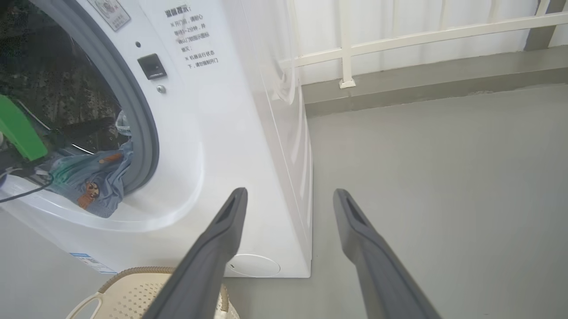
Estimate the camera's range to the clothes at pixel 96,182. Approximately 32.0 centimetres
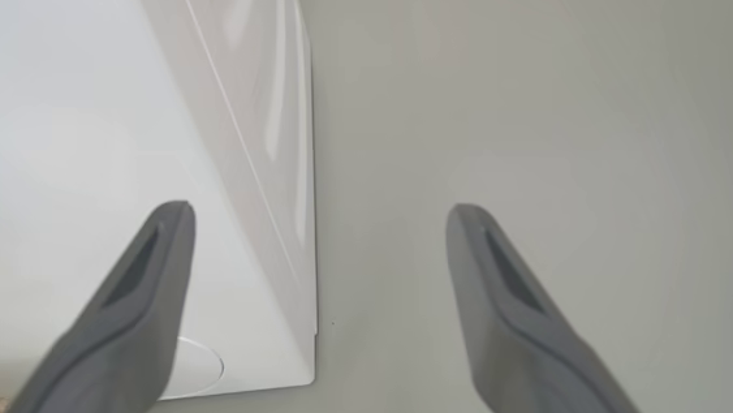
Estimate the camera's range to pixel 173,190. Approximately 30.0 centimetres
